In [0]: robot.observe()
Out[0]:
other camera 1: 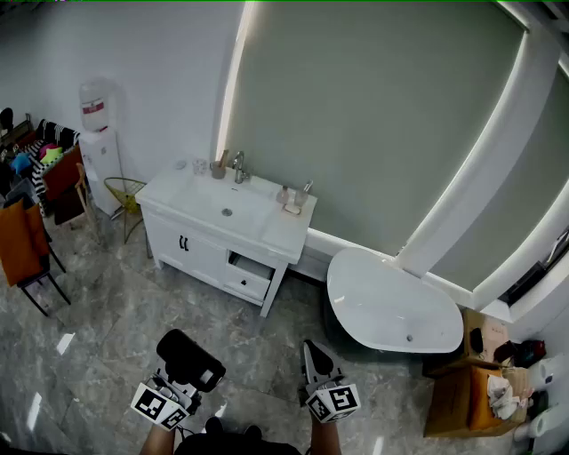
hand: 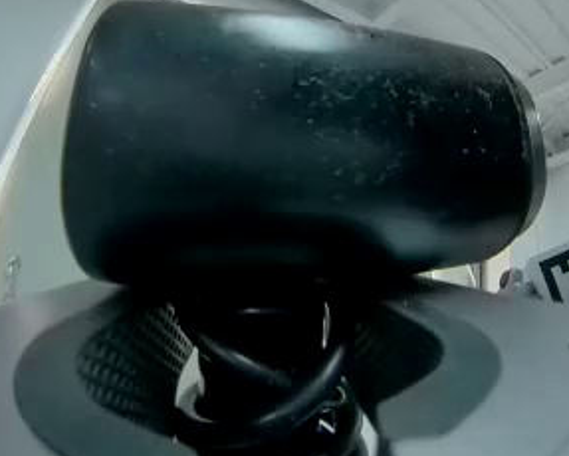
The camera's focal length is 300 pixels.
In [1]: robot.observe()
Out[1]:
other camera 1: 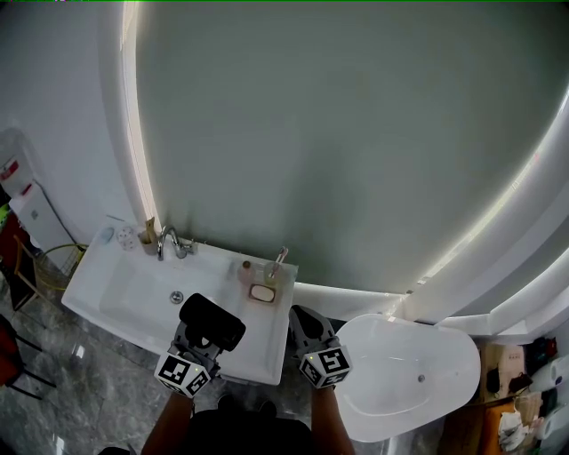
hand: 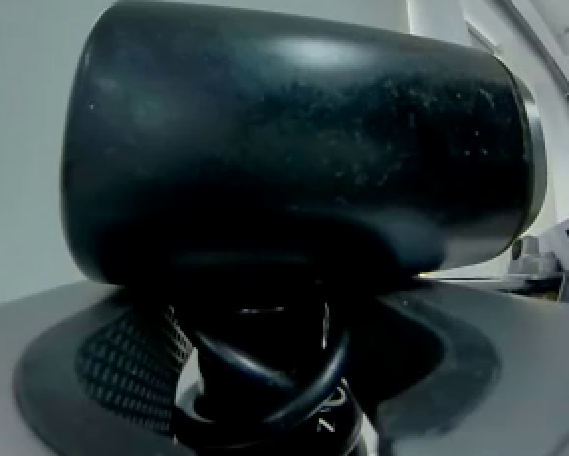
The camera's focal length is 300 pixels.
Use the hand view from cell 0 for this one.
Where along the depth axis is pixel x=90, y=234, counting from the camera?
7.2 centimetres.

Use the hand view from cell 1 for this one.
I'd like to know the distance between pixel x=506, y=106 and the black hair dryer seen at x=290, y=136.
7.1 centimetres.

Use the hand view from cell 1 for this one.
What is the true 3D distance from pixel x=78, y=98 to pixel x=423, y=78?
9.1 centimetres.

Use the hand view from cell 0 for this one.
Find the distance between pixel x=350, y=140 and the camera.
7.0 centimetres.

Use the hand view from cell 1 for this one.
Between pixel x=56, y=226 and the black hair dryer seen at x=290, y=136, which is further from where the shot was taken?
Pixel x=56, y=226.

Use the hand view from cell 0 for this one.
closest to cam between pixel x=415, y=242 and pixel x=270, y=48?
Pixel x=270, y=48.

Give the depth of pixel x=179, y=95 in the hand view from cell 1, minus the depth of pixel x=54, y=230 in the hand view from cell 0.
-110.2 centimetres.

